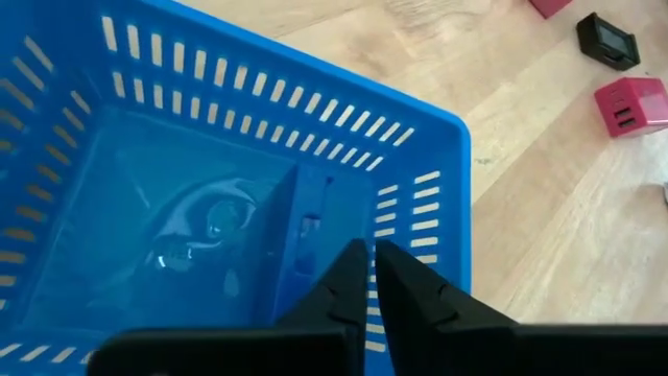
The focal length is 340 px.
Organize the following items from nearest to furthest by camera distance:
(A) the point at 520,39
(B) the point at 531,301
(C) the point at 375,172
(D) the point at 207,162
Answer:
(D) the point at 207,162 → (C) the point at 375,172 → (B) the point at 531,301 → (A) the point at 520,39

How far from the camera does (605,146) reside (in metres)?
0.29

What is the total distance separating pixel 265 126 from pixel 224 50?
41 mm

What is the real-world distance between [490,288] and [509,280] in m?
0.02

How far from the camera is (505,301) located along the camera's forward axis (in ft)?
0.65

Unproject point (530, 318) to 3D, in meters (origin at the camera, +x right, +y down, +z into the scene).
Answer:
(0.116, 0.076, 0.201)

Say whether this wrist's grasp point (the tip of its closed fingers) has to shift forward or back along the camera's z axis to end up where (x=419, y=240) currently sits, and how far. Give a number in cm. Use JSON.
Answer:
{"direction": "forward", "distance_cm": 3.3}

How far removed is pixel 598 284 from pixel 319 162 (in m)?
0.22

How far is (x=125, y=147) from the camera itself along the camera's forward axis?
0.14 m

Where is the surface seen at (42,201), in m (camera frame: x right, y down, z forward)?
(-0.100, 0.003, 0.113)

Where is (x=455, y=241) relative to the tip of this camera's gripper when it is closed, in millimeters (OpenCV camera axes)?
(34, -1, 15)

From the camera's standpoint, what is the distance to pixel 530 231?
221 millimetres

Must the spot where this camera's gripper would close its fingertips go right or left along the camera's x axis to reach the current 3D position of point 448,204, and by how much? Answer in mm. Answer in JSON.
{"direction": "right", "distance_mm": 34}

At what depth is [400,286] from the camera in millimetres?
75

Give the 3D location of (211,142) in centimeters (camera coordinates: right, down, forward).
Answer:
(-5.6, -2.2, 15.1)

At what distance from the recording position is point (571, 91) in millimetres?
288

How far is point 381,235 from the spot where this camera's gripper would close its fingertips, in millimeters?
56

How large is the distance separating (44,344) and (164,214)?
5.5 cm

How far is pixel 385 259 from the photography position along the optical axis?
8.9 cm

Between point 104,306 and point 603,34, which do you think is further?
point 603,34

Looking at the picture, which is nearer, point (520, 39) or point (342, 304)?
point (342, 304)

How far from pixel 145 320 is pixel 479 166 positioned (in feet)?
0.65

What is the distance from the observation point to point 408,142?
149 millimetres

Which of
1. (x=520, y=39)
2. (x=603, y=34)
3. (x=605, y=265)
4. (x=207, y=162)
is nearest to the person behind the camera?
(x=207, y=162)

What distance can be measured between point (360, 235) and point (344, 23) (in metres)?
0.13

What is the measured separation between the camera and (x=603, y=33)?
310 millimetres

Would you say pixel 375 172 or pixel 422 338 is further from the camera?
pixel 375 172
